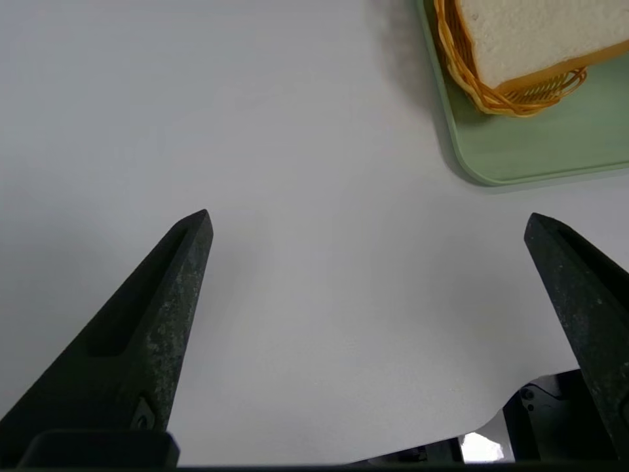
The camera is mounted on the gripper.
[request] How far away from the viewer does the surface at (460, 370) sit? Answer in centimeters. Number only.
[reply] 28.8
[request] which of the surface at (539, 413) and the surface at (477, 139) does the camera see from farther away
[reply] surface at (539, 413)
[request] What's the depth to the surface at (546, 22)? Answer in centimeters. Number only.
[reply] 27.8
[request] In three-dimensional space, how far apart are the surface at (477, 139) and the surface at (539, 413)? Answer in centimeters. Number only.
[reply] 27.3
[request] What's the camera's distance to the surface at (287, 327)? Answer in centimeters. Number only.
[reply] 28.8
